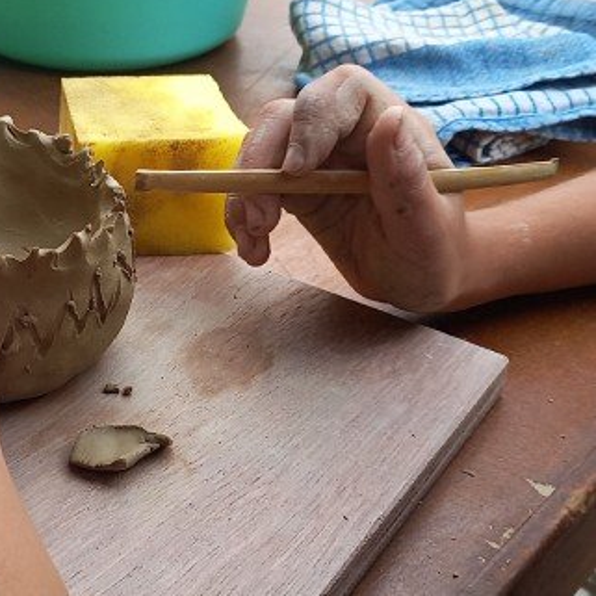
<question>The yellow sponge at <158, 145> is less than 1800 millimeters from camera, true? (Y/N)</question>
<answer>Y</answer>
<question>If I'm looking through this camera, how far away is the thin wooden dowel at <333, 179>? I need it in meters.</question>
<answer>0.728</answer>
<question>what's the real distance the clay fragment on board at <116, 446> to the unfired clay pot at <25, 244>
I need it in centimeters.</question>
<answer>12.7</answer>
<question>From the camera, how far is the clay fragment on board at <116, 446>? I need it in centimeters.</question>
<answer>66.0</answer>
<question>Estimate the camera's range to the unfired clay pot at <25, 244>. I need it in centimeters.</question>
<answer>74.9</answer>
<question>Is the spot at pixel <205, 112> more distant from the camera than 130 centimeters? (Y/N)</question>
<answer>N</answer>
